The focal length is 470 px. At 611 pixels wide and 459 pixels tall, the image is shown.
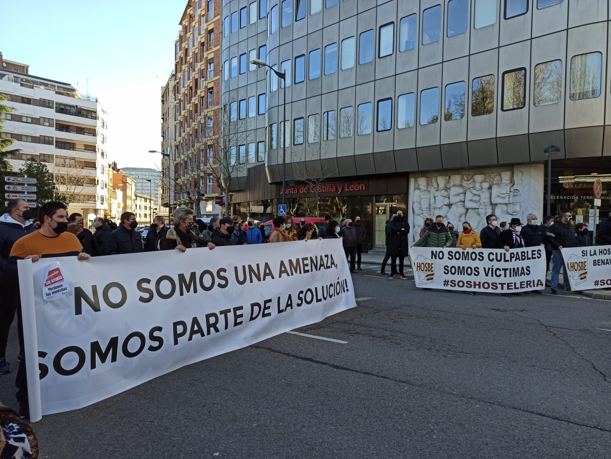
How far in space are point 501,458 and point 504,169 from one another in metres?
19.5

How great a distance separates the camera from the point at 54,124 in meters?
71.6

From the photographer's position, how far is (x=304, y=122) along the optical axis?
29.4 metres

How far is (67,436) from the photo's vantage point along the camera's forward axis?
3.58 meters

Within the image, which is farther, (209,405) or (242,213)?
(242,213)

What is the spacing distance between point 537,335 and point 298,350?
3.48 m

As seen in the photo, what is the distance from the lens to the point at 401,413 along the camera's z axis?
3980mm

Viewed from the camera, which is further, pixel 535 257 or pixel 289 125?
pixel 289 125

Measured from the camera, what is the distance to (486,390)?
14.8 feet

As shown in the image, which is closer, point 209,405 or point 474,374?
point 209,405

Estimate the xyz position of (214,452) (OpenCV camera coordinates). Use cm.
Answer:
(-64, 158, 333)

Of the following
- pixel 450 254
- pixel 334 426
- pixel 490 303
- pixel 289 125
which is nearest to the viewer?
pixel 334 426

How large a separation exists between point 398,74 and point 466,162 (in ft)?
20.0

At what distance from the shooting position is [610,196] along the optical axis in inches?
810

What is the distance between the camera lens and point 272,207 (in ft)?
117

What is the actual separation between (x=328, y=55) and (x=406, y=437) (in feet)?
88.6

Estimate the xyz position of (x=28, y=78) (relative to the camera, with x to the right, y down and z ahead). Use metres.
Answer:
(-44.40, -24.20, 75.38)

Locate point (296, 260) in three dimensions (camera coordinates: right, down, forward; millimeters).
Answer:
(-139, 463, 7109)

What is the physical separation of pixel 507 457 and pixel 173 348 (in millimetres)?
3228

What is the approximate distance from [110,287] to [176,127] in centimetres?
6585

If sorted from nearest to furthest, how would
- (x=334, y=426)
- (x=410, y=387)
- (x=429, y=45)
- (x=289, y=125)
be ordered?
(x=334, y=426) < (x=410, y=387) < (x=429, y=45) < (x=289, y=125)

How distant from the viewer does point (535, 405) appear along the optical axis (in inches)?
164

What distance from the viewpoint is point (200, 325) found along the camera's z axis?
17.1ft
